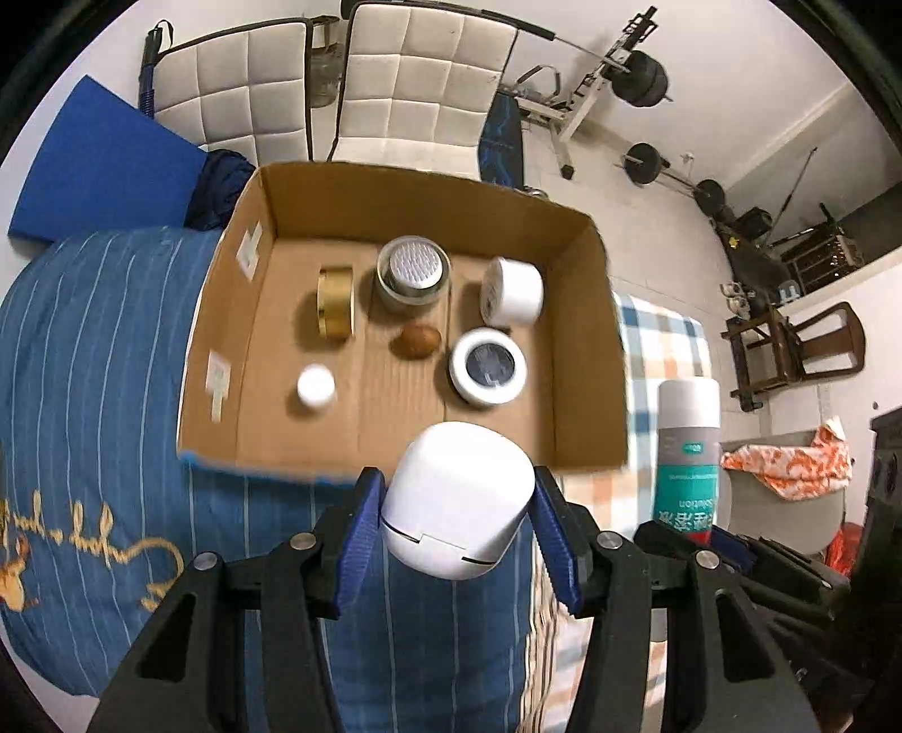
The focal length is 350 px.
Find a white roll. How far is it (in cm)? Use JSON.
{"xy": [513, 290], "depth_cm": 29.6}
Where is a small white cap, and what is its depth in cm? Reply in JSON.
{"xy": [316, 387], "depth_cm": 25.5}
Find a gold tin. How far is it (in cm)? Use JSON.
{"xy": [335, 301], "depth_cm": 25.5}
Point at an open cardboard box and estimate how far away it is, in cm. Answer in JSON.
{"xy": [394, 197], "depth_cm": 28.2}
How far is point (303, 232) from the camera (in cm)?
31.6
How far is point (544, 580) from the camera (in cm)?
31.4
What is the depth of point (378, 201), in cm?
28.5
